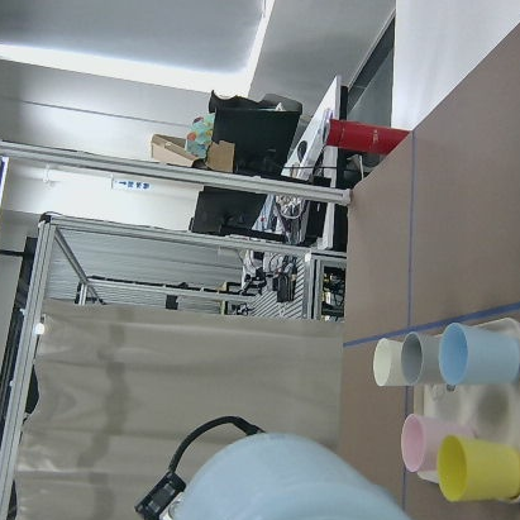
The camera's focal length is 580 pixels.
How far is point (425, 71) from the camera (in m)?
1.408
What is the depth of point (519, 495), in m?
0.687
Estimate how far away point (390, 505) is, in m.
0.151
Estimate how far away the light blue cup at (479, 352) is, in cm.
70.7
